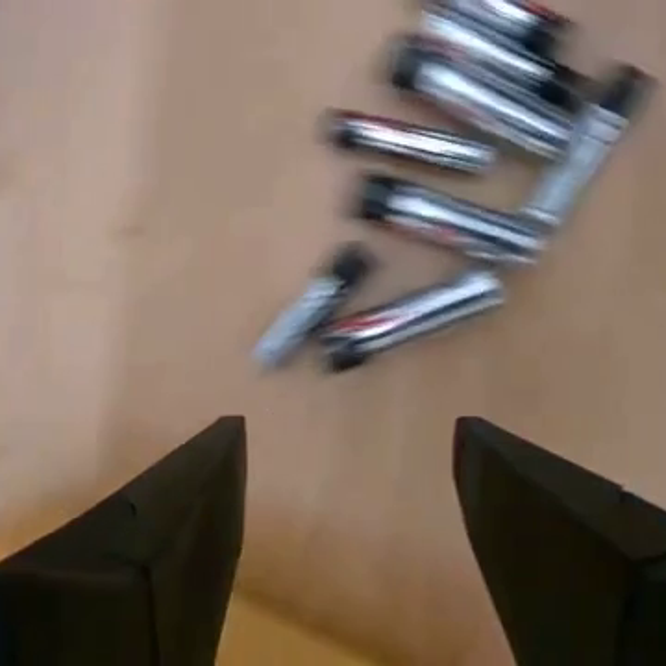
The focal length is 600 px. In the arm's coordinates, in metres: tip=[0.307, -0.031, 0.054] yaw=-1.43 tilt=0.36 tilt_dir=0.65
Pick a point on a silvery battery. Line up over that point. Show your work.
Silvery battery: at (359, 335)
Where the gripper would land: (384, 398)
Error right in the image: about -0.007 m
Error up in the image: about 0.018 m
Image right, in the arm's axes = (cos(yaw), sin(yaw)) = (cos(-1.43), sin(-1.43)) = (0.140, -0.990)
Image up, in the arm's axes = (-sin(yaw), cos(yaw)) = (0.990, 0.140)
Move = error right * image right + error up * image up = -0.007 * (0.140, -0.990) + 0.018 * (0.990, 0.140) = (0.017, 0.009) m
Target = tip + move = (0.307, -0.031) + (0.017, 0.009) = (0.324, -0.022) m
Length of the move = sqrt(0.017^2 + 0.009^2) = 0.019 m
Lined up to begin with (within 0.02 m)? 0.019 < 0.02, so yes
